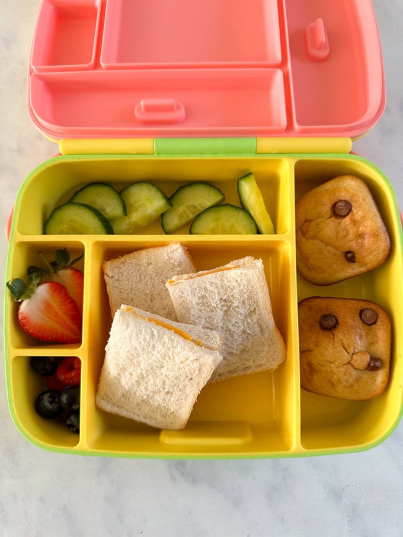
The estimated length of the cucumber slice at (76, 221) is 1.4 in.
For the mini banana bread muffin at (339, 232), the width is 2.1 in.
Edge to edge, the strawberry at (47, 309) spans 1.3 in.
The distance from the camera to the strawberry at (47, 309) is 14.8 in.
Judging from the image, the strawberry at (47, 309) is about 1.9 in long.
